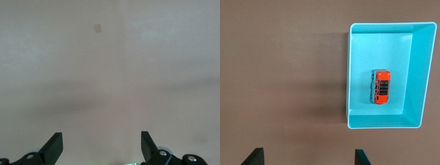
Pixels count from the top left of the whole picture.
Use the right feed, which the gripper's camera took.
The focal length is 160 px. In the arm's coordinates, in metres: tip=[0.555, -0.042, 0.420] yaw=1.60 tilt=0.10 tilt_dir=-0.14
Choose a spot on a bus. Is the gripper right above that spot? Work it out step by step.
Bus: pixel (381, 87)
Going straight down, the gripper lands at: (319, 88)
Error right in the picture ≈ 0.208 m
Error up in the picture ≈ 0.013 m
Picture right, in the arm's axes = (cos(yaw), sin(yaw)) = (cos(1.60), sin(1.60)) = (-0.029, 1.000)
Picture up, in the arm's axes = (-sin(yaw), cos(yaw)) = (-1.000, -0.029)
Move = error right × picture right + error up × picture up = 0.208 × (-0.029, 1.000) + 0.013 × (-1.000, -0.029) = (-0.019, 0.208) m
New position = tip + move = (0.555, -0.042) + (-0.019, 0.208) = (0.536, 0.166) m
Length of the move = √((-0.019)² + 0.208²) = 0.209 m
Lined up (within 0.02 m)? 0.209 ≥ 0.02, so no
